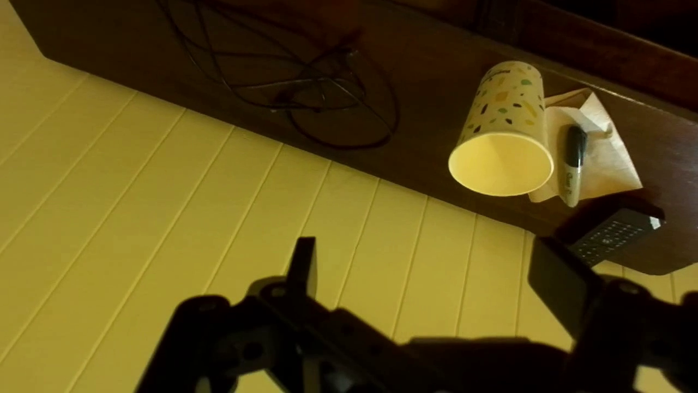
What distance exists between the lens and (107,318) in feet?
1.564

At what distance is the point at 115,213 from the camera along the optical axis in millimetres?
536

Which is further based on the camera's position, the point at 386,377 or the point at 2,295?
the point at 2,295

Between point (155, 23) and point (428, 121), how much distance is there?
14.13 inches

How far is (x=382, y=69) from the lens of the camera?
44.8 centimetres

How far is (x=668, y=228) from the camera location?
1.688 feet

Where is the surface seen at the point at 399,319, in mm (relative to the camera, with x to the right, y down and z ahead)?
(64, 161, 534)

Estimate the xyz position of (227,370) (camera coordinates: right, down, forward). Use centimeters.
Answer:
(-3.4, 4.7, 11.0)

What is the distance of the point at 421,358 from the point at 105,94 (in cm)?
69.4

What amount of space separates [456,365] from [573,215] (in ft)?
1.783

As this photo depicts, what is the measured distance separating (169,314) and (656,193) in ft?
1.970

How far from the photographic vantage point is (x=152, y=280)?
504mm

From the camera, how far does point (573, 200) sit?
19.81 inches

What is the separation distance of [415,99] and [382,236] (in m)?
0.209

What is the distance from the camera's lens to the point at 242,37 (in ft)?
1.557

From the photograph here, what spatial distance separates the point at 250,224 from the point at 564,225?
17.70 inches

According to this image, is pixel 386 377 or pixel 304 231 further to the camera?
pixel 304 231

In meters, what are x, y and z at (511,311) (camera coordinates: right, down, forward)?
(0.225, 0.160, 0.565)

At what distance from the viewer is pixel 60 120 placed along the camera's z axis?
0.587 m

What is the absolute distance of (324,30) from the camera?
0.430 m

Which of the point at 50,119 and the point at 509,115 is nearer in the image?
the point at 509,115

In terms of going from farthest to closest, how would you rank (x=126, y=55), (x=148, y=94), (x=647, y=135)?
(x=148, y=94)
(x=126, y=55)
(x=647, y=135)

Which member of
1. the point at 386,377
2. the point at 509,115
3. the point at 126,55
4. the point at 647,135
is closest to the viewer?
the point at 386,377
